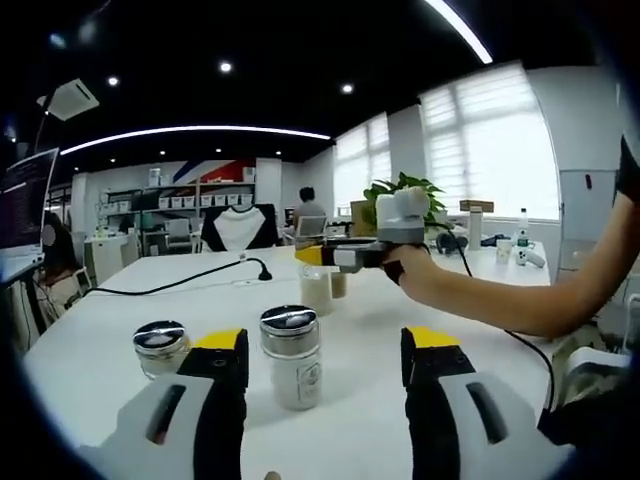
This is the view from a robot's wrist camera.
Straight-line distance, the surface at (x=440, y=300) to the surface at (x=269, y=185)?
About 5.33 meters apart.
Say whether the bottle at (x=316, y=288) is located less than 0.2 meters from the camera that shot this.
no
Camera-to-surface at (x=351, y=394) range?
0.16 meters from the camera.
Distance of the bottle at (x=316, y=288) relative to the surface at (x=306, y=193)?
About 2.72 meters.
